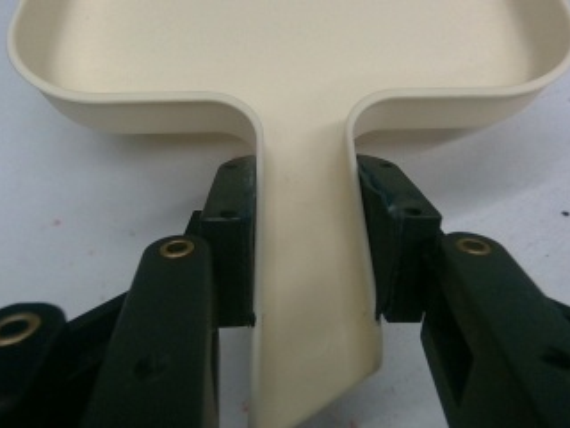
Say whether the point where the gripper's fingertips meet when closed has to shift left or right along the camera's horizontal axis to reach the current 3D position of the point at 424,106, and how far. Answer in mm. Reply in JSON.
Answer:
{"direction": "right", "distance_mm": 32}

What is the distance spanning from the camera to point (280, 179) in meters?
0.11

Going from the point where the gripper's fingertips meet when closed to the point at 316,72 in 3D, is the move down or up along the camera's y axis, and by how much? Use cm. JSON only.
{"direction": "up", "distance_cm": 4.1}

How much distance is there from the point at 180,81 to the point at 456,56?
9.2 centimetres

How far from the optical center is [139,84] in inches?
4.92

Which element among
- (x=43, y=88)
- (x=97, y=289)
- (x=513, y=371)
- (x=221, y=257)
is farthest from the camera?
(x=97, y=289)

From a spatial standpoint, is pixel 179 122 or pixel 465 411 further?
pixel 179 122

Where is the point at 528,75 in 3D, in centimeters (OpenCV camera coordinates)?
(7.7, -4.4, 12.1)

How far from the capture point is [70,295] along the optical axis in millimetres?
128

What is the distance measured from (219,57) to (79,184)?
2.78 inches

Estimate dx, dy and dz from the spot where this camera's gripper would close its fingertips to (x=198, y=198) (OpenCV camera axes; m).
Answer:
(-0.036, -0.001, 0.032)

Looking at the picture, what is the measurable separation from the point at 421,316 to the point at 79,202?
123mm

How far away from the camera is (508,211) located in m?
0.13

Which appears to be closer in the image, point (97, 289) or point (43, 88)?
point (43, 88)

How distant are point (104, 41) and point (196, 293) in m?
0.11

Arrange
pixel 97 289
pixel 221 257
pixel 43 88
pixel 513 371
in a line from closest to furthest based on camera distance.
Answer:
pixel 513 371
pixel 221 257
pixel 43 88
pixel 97 289

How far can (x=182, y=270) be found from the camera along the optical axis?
0.07 m

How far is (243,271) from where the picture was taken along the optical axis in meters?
0.08

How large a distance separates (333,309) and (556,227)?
0.301 ft

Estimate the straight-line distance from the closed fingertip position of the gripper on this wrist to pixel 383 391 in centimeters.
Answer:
6.2

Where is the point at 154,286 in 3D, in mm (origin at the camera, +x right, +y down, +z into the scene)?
(-22, 12, 64)

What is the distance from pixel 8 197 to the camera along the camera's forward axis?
0.14 metres

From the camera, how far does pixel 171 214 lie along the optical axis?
13.8cm

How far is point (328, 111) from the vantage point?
11.8 centimetres

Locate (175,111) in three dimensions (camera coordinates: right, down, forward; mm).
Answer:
(-29, -27, 102)

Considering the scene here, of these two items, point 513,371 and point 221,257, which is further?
point 221,257

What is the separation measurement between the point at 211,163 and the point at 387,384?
96 mm
